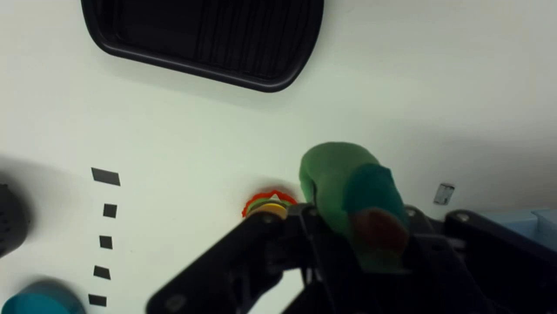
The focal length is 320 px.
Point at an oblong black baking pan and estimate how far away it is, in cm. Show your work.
Location: (238, 42)
Edge pixels: (98, 46), (314, 46)
Size in the image = 314 - 98 = 216 px
Physical size ≈ 24.1 cm
Distance from the camera = focal length × physical size / size in the image = 320 × 24.1 / 216 = 35.7 cm
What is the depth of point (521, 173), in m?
0.39
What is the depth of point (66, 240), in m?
0.45
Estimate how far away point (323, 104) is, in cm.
37.9
